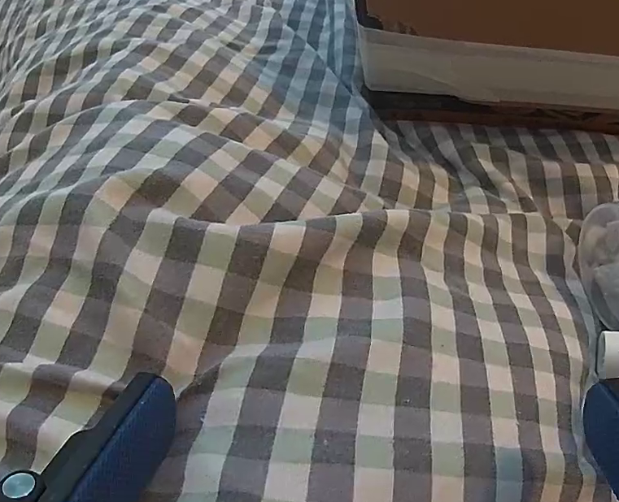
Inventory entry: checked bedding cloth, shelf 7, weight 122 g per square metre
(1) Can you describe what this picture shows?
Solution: A rumpled checked cloth in grey, cream and pale green fills most of the view, with a brown and whitish box-like object at the top right, part of a clear rounded object at the right edge, and dark blue gripper fingers in the lower corners.
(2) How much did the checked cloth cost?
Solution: I can't tell the cloth's price from the photo.
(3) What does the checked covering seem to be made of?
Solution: Woven fabric
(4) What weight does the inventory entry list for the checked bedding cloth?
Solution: The entry lists a weight of 122 g per square metre.
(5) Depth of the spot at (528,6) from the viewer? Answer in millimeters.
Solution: 212 mm
